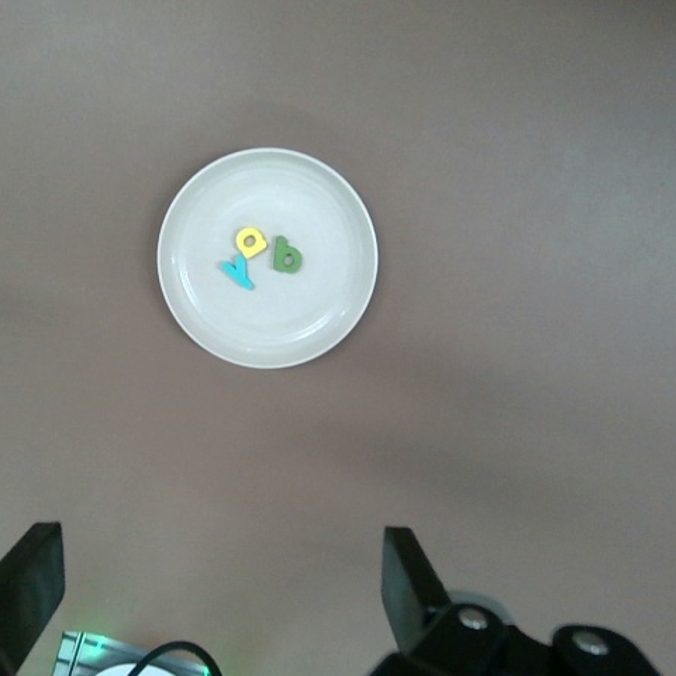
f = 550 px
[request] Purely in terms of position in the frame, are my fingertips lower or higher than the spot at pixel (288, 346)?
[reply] lower
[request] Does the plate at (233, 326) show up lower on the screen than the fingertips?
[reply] no
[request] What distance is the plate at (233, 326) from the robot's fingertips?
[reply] 37 cm
